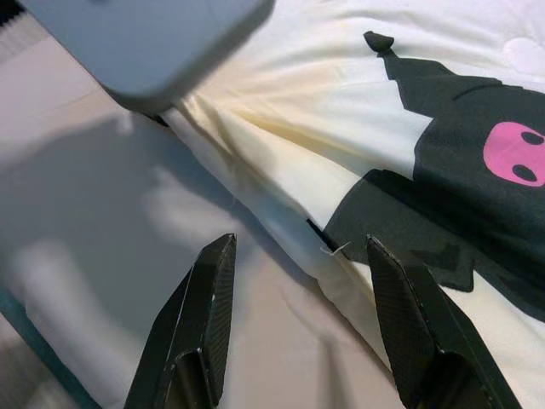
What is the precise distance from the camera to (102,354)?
163 mm

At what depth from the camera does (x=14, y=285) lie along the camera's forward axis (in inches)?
7.31

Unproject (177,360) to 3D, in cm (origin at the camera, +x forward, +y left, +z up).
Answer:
(6.6, 1.8, -3.0)

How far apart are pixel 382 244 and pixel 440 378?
0.04m

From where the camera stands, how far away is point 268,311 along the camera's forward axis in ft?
0.55

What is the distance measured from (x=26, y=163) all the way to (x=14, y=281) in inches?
2.85

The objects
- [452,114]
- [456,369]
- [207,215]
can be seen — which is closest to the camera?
[456,369]

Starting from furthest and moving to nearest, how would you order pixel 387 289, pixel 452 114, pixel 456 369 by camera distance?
pixel 452 114, pixel 387 289, pixel 456 369

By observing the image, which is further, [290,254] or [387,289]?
[290,254]

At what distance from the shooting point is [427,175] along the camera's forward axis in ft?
0.45

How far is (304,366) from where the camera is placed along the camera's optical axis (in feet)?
0.53

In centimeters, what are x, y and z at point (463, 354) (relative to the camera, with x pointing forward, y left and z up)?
(6.7, -3.7, -2.9)

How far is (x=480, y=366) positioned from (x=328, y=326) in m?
0.11

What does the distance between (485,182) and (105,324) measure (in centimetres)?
18.3

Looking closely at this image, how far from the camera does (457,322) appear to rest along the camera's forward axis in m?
0.07

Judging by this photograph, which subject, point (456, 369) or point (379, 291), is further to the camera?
point (379, 291)

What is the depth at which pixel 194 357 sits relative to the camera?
6.8 cm

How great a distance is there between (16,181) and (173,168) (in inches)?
3.67

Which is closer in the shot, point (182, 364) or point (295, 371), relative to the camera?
point (182, 364)

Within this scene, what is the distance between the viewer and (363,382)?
0.16 m

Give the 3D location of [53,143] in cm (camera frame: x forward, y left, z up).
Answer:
(21.7, 13.9, 3.9)

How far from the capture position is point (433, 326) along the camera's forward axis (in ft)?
0.24

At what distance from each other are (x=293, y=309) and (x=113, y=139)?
0.506ft
